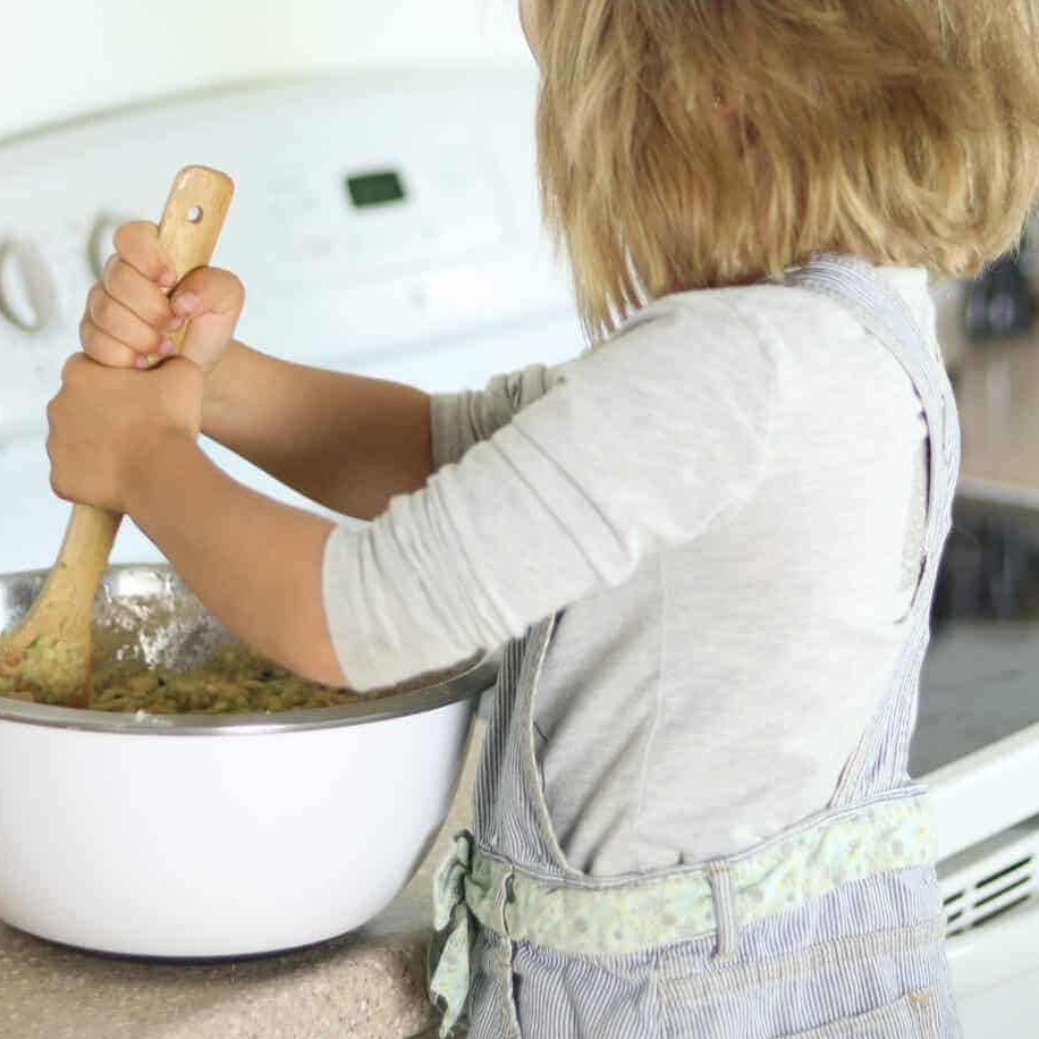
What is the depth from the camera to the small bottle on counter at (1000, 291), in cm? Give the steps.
Edge pixels: (1021, 241), (1021, 334)
True span parallel to the image plane ≈ 8.8 cm
Apparent span = 334 − 241 = 93 px
Focal length ≈ 4120 px
Distance = focal length × true span / apparent span = 4120 × 8.8 / 93 = 389.8 cm
